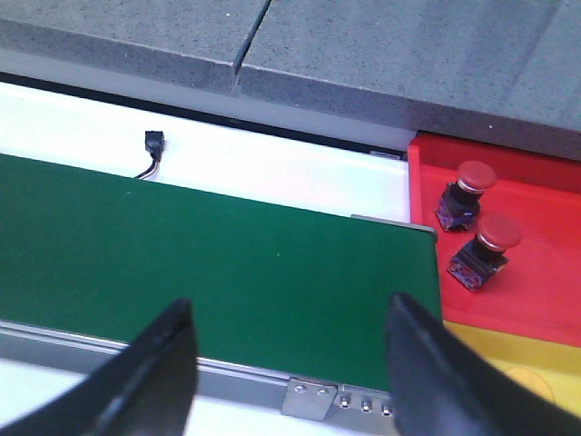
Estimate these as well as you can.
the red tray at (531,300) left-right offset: Right 0.24 m
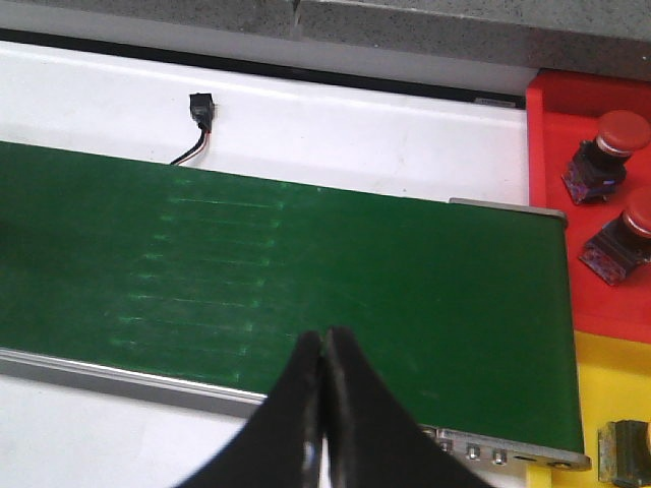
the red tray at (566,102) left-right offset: Right 0.22 m
